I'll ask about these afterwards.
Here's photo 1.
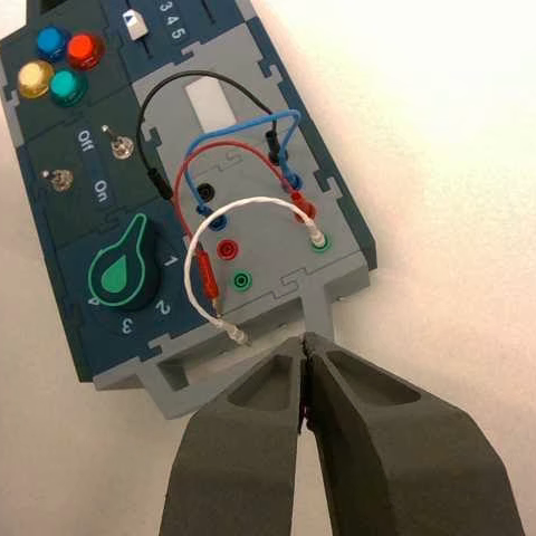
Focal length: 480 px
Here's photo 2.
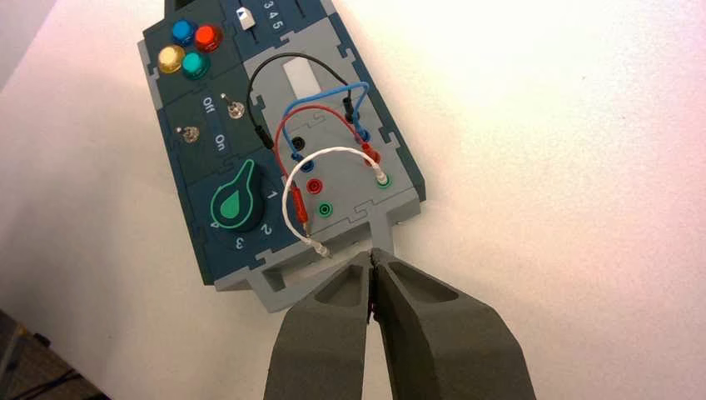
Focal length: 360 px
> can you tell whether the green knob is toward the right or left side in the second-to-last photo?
Left
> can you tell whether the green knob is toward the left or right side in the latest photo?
Left
